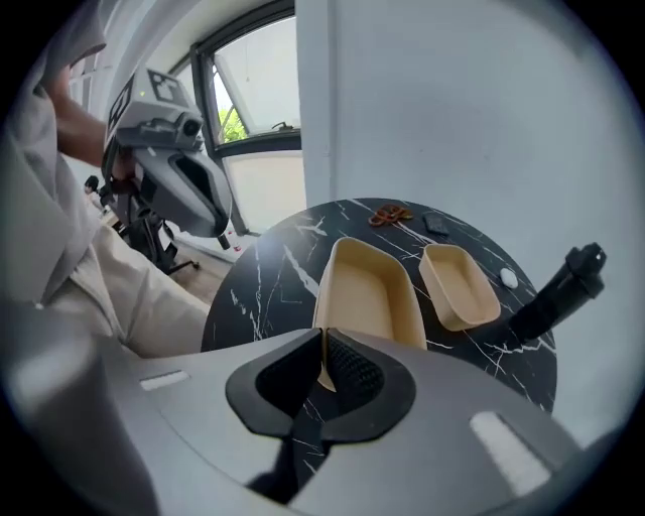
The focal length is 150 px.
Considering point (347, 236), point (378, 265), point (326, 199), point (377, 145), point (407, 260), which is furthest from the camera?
point (326, 199)

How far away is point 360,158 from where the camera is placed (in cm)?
48.7

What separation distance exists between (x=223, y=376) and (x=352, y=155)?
62.0 cm

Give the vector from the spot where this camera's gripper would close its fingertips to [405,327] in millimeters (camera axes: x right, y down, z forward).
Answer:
(98, 28, 42)

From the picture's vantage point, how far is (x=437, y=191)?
456mm

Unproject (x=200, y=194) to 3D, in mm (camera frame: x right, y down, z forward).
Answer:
(-101, -50, 99)

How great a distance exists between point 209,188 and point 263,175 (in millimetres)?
1079

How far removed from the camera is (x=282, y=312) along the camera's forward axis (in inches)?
8.83

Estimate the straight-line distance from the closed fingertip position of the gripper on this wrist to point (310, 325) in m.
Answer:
0.12

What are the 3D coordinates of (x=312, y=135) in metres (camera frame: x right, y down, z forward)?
(-0.040, -0.411, 0.444)

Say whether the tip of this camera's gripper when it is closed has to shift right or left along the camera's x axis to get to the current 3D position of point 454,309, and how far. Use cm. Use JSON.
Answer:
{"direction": "right", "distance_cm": 19.2}

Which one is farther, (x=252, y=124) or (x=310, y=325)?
(x=252, y=124)

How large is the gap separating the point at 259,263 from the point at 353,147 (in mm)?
492

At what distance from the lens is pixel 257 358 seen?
6.3cm

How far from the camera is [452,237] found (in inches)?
14.31

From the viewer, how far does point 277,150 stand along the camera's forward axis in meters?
0.80

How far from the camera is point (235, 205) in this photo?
123.9 centimetres

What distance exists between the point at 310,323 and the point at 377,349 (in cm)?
15.5

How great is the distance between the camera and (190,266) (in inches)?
48.78

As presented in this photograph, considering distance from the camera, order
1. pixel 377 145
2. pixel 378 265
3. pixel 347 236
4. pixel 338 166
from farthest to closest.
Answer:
pixel 338 166 → pixel 377 145 → pixel 347 236 → pixel 378 265

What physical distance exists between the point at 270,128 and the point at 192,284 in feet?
4.88

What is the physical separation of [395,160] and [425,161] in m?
0.10

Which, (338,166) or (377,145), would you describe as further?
(338,166)

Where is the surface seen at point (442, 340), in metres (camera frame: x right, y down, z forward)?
(0.181, 0.131, 0.179)

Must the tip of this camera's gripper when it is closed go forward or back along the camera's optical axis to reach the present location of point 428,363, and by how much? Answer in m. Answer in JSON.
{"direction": "back", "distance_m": 0.054}

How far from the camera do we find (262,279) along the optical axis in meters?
0.27

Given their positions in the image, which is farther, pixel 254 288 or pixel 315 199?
pixel 315 199
